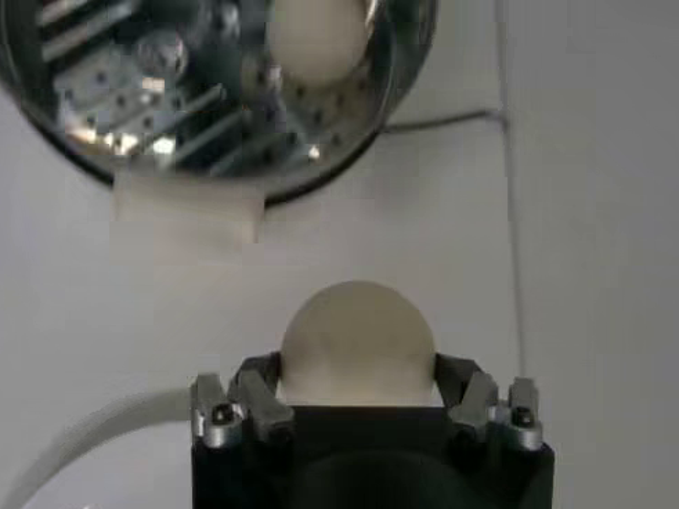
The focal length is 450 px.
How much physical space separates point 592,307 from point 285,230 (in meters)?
0.39

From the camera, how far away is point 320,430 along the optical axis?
0.15m

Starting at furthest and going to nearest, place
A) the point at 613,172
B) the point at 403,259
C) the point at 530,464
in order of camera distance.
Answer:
the point at 613,172
the point at 403,259
the point at 530,464

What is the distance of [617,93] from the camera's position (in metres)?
0.62

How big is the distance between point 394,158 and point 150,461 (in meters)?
0.40

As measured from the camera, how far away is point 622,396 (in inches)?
21.47

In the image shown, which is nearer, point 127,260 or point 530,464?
point 530,464

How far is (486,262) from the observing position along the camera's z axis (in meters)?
0.53

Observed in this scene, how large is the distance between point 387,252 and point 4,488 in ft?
1.38

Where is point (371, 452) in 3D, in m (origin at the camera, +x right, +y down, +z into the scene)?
(0.010, 0.061, 0.138)

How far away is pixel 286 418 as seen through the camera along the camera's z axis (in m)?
0.15

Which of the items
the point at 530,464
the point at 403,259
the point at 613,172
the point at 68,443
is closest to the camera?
the point at 530,464

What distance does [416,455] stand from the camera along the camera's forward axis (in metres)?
0.14

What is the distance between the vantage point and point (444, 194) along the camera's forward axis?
0.54 m

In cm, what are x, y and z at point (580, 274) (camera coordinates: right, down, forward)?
(29.6, 2.5, 55.8)

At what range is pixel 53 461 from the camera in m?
0.40

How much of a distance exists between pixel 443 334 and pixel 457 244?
0.10m

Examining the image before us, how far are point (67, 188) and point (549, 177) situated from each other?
548mm

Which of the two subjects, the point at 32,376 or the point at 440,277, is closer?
the point at 32,376

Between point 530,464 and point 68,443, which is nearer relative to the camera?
point 530,464

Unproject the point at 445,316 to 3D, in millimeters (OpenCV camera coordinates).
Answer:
(120, 69, 510)

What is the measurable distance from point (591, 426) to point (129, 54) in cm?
59.9

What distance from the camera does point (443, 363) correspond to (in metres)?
0.22
